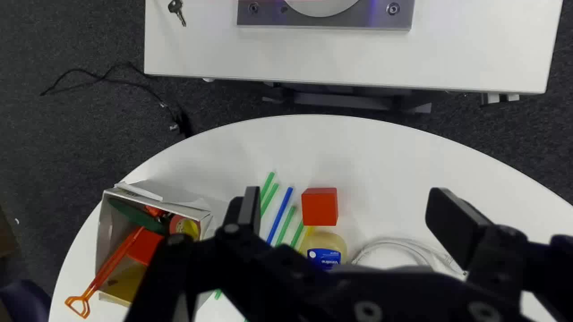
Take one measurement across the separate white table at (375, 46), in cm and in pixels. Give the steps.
True size ≈ 62.8 cm
Edges: (144, 46), (553, 46)
Size in the image = 553 - 144 = 409 px
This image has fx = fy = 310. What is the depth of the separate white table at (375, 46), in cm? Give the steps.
Depth = focal length * true size / size in the image = 310 * 62.8 / 409 = 47.6 cm
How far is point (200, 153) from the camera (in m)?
0.549
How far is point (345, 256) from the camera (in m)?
0.476
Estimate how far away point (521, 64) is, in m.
0.419
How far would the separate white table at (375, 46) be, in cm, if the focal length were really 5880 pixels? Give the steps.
Depth = focal length * true size / size in the image = 5880 * 62.8 / 409 = 902.8 cm
